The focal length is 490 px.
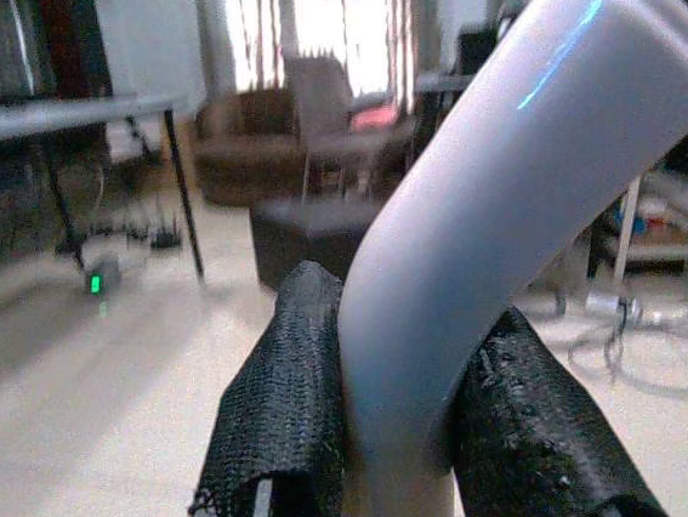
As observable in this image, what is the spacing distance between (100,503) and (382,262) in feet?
3.30

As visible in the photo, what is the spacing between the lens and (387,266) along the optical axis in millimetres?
68

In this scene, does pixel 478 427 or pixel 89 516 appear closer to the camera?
pixel 478 427

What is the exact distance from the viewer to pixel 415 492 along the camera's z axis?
0.07 meters

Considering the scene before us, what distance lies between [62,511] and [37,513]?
44 millimetres

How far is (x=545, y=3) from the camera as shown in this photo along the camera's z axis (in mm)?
64

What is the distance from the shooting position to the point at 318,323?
7.5cm

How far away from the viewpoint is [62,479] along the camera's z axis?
919 millimetres

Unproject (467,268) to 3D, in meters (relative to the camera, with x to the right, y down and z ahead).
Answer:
(0.016, 0.001, 0.063)

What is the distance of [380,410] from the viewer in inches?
2.75

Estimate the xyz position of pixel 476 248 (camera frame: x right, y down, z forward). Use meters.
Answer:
(0.017, -0.001, 0.063)

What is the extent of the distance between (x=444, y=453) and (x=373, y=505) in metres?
0.01

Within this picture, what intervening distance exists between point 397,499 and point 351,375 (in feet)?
0.07

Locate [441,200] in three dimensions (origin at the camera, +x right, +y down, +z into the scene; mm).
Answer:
(13, -8, 65)

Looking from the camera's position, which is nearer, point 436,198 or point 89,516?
point 436,198

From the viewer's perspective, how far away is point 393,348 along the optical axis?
0.07 m

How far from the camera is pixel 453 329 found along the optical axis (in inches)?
2.51

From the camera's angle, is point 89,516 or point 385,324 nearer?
point 385,324

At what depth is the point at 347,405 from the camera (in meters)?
0.07
